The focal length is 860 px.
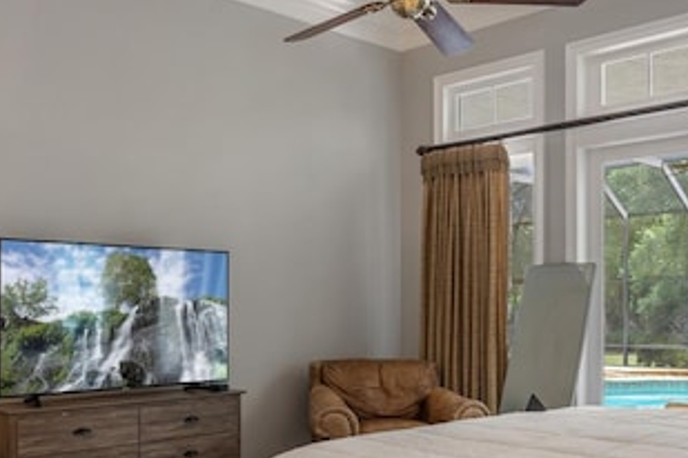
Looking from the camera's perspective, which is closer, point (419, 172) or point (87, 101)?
point (87, 101)

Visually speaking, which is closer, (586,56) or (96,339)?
(96,339)

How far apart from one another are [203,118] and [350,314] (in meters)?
1.78

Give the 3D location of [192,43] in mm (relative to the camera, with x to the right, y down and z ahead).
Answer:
(-935, -1137, 5336)

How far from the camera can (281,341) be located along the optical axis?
18.7 ft

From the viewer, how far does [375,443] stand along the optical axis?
245cm

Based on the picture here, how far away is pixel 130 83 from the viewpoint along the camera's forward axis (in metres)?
5.02

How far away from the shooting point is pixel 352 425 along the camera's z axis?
504 centimetres

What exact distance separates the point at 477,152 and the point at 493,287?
928 millimetres

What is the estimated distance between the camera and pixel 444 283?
5.94 metres

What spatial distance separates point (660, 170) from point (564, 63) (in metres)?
0.93

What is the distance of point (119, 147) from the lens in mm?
4950

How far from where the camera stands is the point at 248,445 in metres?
5.50

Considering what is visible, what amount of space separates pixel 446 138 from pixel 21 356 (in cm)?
342

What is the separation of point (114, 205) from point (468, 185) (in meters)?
2.38

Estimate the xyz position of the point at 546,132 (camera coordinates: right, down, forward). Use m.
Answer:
(1.30, -0.62, 5.66)

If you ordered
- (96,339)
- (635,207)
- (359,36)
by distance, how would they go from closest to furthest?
(96,339) < (635,207) < (359,36)

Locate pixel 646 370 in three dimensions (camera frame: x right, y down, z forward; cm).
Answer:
(181, 85, 521)

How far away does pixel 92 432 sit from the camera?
430cm

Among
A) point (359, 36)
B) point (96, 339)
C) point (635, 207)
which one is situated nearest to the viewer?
point (96, 339)

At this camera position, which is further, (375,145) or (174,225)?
(375,145)

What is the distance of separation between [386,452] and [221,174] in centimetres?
339

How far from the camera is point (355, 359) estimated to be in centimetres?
593
